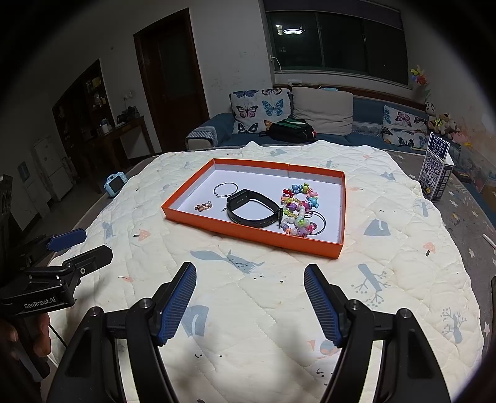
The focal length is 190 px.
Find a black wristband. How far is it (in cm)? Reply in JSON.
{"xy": [243, 196], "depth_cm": 33.0}
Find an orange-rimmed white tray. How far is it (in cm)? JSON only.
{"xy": [266, 178], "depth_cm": 39.9}
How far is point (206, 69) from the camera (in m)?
1.67
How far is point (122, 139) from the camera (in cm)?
241.8
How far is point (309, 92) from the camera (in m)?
1.50
